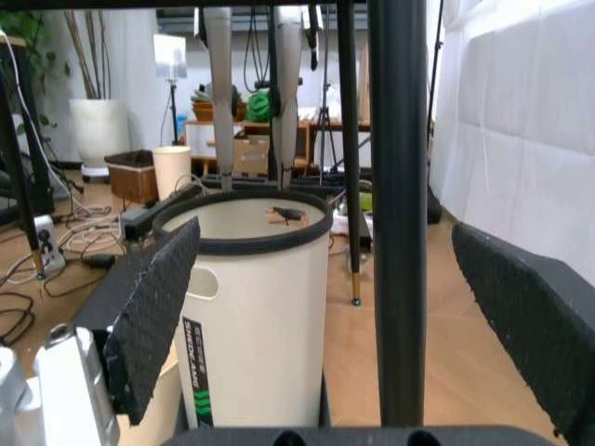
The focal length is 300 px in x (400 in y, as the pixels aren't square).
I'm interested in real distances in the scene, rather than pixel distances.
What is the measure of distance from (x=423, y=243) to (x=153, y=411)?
42.2cm

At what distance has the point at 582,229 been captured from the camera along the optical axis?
77.9cm

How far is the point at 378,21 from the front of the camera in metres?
0.237

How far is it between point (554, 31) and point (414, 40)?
39.81 inches

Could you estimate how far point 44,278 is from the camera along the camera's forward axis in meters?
1.197

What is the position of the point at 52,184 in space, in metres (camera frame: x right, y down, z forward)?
(-1.688, -0.188, 2.085)

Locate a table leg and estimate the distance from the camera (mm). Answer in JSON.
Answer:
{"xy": [400, 187], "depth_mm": 254}

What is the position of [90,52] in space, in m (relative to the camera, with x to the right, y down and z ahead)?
(-1.676, -1.036, 2.464)

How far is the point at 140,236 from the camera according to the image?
1286 millimetres

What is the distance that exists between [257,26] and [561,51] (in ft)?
6.387

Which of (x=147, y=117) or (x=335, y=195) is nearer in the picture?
(x=335, y=195)

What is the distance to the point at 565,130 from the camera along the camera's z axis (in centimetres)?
84.7

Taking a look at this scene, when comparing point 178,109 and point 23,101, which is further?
point 178,109

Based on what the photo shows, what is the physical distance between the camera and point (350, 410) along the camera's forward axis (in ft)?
2.245

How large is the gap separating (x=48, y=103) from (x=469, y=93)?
3.372m

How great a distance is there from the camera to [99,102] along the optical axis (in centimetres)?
228.3

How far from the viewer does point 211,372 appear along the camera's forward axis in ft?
1.077

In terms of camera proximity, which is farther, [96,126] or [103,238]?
[96,126]
